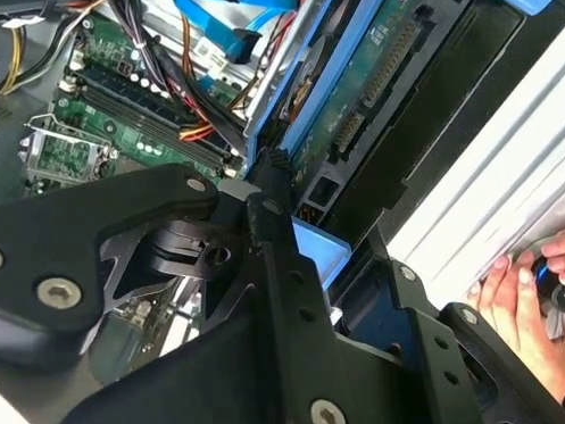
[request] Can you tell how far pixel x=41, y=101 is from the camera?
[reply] Depth: 39.6 centimeters.
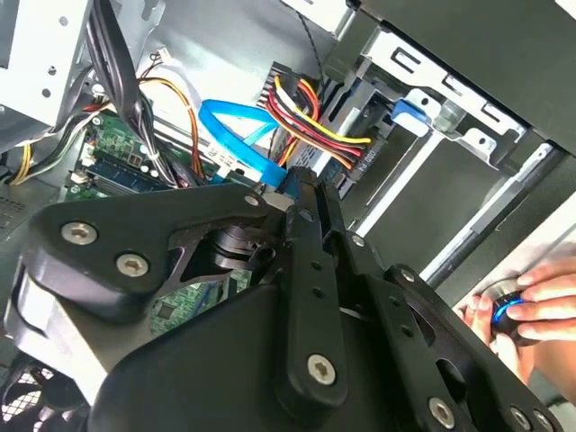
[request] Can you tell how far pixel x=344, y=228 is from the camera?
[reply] Depth: 13.0 centimeters.
